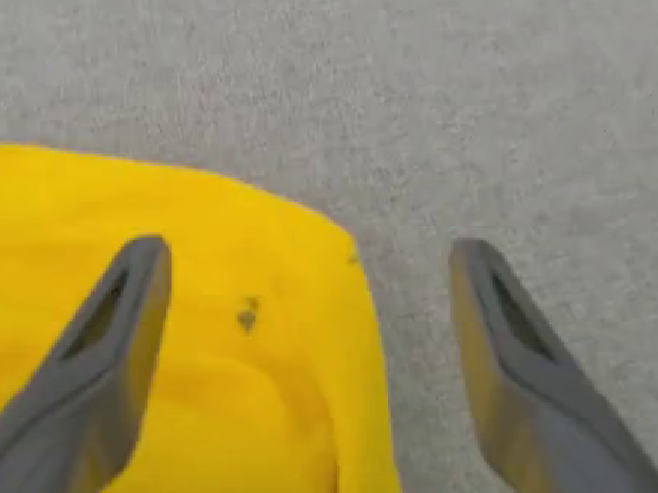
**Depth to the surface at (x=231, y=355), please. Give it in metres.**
Approximately 0.153 metres

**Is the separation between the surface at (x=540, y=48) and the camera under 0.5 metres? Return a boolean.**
True

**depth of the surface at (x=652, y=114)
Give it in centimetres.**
Approximately 21.1 centimetres

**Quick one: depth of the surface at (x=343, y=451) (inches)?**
Approximately 5.5 inches

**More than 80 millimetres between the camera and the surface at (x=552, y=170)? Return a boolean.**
True

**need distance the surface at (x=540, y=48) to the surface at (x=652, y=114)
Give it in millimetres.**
Approximately 40 millimetres

